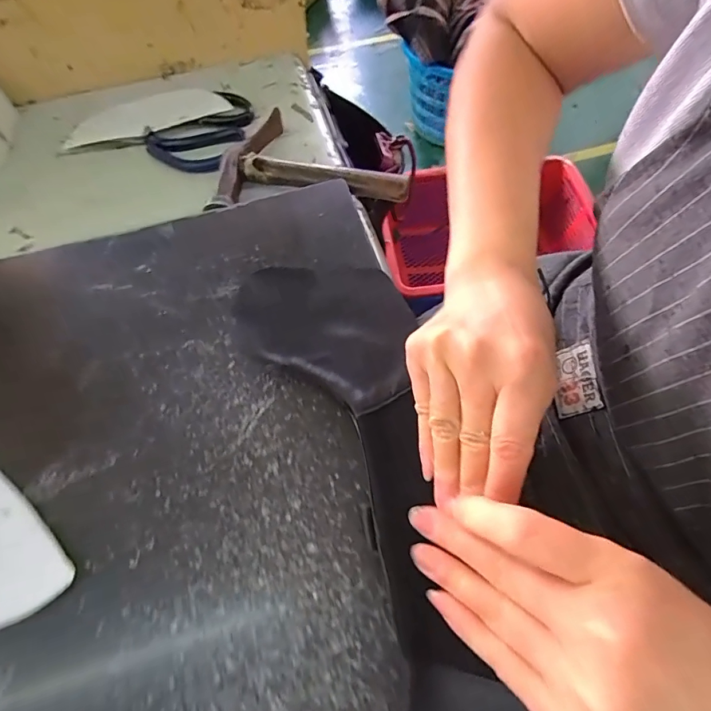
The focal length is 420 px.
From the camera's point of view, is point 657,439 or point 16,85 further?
point 16,85

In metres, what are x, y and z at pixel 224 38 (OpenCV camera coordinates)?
(-0.149, -0.363, 0.477)

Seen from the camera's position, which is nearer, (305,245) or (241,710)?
(241,710)

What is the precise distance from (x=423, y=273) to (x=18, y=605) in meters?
0.77

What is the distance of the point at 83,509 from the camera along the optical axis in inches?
8.98

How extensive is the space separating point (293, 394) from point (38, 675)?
0.17 meters

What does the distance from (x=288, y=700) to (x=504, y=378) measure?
17.1 centimetres

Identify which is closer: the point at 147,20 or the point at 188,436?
the point at 188,436

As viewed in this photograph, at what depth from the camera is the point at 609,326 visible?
9.31 inches

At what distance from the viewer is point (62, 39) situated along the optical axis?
17.12 inches

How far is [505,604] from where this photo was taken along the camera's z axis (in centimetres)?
16.9

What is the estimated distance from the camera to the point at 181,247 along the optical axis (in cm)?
31.6

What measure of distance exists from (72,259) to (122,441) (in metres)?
0.16

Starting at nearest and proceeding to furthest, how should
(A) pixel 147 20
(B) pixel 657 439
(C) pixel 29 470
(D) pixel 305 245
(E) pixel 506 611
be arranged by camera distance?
(E) pixel 506 611
(B) pixel 657 439
(C) pixel 29 470
(D) pixel 305 245
(A) pixel 147 20

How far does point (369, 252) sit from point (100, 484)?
22.5 centimetres

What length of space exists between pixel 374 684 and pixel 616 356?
20.7cm

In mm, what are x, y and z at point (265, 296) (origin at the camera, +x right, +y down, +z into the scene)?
(-58, -38, 271)

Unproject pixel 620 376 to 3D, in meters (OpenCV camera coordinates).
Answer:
(0.149, 0.012, 0.235)

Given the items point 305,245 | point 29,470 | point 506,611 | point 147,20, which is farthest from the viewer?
point 147,20

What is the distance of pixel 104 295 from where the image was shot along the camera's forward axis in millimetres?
299

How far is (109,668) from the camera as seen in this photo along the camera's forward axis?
0.631ft

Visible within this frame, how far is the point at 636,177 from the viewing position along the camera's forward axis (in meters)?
0.20

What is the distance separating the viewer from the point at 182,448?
0.24m
